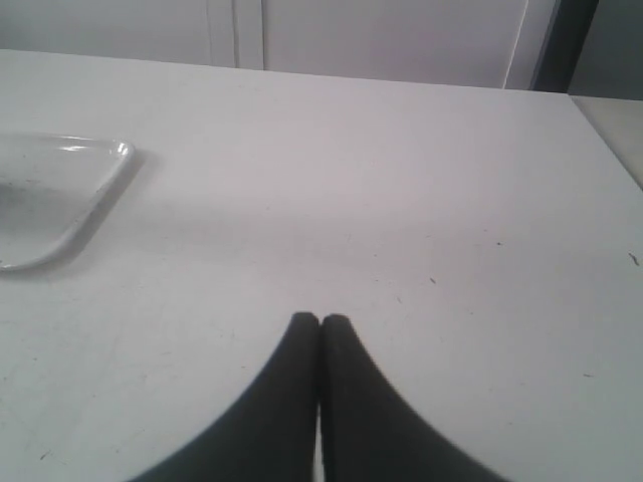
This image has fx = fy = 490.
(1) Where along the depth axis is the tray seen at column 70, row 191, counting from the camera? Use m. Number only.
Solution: 0.437
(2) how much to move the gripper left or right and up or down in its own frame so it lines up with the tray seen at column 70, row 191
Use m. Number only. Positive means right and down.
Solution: [-0.214, 0.058]
